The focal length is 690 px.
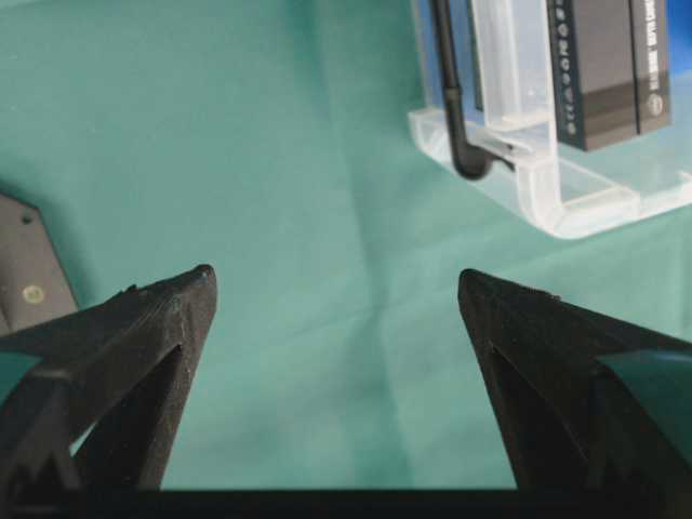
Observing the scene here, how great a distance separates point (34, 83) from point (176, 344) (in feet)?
0.964

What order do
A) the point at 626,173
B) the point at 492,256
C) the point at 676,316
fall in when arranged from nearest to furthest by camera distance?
the point at 626,173, the point at 492,256, the point at 676,316

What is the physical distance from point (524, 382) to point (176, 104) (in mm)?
315

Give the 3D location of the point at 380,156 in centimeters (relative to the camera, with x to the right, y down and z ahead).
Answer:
(2.9, -6.4, 44.8)

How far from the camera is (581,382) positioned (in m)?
0.099

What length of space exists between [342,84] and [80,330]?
1.100 feet

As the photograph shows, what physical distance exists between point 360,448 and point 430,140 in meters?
0.246

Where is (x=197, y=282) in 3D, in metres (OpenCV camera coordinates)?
(-0.030, 0.006, 0.149)

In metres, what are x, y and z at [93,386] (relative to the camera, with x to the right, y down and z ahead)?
(-0.035, 0.019, 0.101)

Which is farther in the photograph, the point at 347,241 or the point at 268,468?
the point at 268,468

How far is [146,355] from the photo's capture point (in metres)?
0.122

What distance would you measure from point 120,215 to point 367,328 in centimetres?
18.6

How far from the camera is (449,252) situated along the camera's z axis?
0.488 meters

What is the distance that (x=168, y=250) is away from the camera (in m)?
0.430

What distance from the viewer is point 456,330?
514 mm

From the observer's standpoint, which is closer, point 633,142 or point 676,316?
point 633,142

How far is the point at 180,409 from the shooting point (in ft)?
0.469

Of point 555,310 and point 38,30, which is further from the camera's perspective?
point 38,30

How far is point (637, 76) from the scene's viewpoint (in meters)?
0.350

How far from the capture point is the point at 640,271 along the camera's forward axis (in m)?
0.543

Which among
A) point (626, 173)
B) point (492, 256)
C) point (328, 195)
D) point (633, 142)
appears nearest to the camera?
point (626, 173)

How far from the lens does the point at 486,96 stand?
29.4 centimetres

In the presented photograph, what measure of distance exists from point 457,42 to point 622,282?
0.924ft
